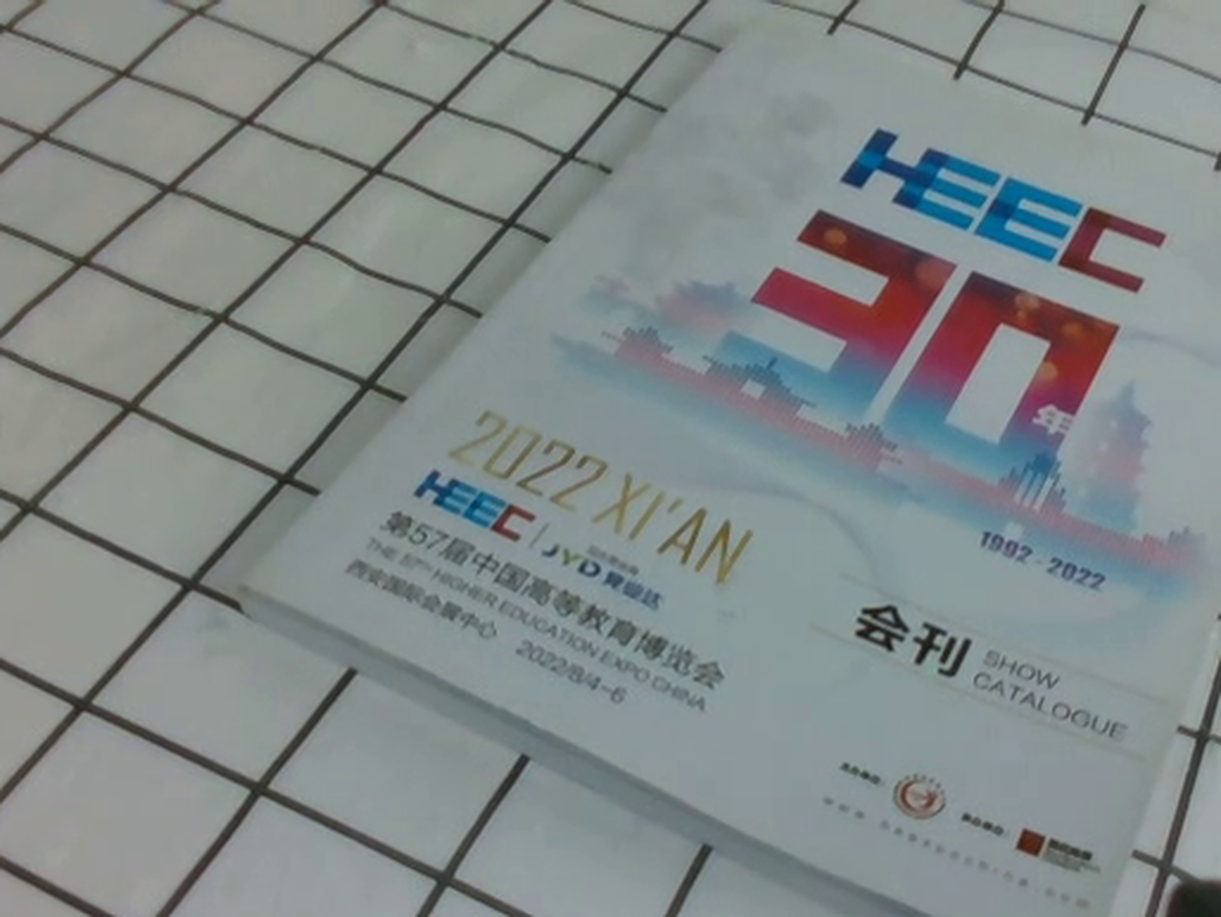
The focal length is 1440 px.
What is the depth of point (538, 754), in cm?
34.5
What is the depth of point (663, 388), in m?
0.406
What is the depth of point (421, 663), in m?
0.345
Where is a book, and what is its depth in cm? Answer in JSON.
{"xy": [813, 473], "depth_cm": 39.2}
